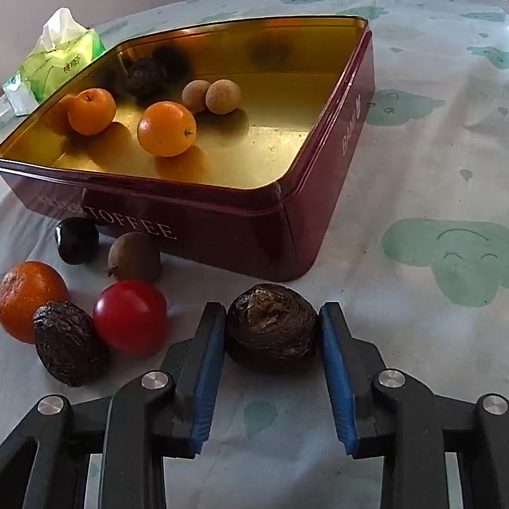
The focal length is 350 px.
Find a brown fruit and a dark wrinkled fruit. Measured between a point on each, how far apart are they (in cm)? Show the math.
Brown fruit: at (132, 256), depth ≈ 14.6 cm
Dark wrinkled fruit: at (269, 320), depth ≈ 11.1 cm
Difference across the image ≈ 6.3 cm
Depth difference = 14.6 - 11.1 = 3.5 cm
Total distance = √(difference across the image² + depth difference²) = √(6.3² + 3.5²) = 7.2 cm
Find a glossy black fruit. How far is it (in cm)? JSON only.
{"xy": [78, 235], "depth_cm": 16.5}
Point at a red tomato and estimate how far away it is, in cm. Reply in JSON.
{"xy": [129, 315], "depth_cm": 12.1}
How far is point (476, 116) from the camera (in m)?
0.19
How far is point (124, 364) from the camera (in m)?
0.13
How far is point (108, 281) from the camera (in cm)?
16.4
